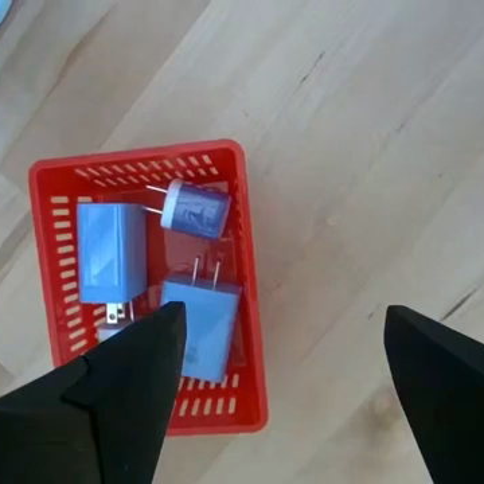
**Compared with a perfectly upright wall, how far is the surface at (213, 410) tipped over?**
10 deg

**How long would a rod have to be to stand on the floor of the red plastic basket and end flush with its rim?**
56mm

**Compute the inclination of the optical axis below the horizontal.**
84 deg

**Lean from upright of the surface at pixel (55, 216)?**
12 deg

